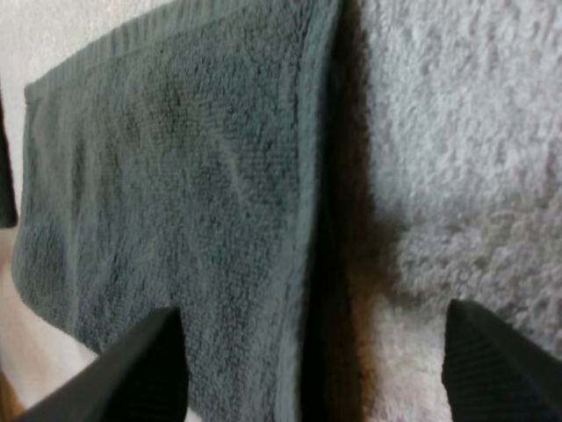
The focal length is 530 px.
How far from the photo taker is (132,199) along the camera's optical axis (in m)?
0.241

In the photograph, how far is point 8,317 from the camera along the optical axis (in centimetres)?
51.3

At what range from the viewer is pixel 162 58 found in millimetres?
201

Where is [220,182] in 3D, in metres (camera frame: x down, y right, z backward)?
(-0.012, -0.022, -0.179)

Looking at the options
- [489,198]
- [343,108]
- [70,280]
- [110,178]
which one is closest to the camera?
[489,198]

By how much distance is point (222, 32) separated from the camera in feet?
0.551

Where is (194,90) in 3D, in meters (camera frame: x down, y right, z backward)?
(-0.044, -0.032, -0.184)

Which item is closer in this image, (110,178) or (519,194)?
(519,194)

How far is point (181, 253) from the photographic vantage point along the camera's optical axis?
0.683 ft

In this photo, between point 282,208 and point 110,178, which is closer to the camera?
point 282,208

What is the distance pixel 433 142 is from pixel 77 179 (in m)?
0.234

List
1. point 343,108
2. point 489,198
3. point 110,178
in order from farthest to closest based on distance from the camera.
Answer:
point 110,178 > point 343,108 > point 489,198

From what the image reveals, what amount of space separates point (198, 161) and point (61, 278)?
182 millimetres

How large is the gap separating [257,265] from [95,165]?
14.0 cm

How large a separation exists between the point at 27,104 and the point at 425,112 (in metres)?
0.335

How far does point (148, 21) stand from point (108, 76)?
0.158 ft

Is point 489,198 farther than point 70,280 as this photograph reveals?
No

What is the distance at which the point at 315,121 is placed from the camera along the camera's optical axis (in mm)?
139

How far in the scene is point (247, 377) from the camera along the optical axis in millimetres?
180

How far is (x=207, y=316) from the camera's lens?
199mm

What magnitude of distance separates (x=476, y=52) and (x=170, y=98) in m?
0.124

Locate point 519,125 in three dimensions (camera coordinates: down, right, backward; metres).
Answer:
(-0.017, 0.042, -0.099)

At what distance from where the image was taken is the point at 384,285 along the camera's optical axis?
0.129 metres
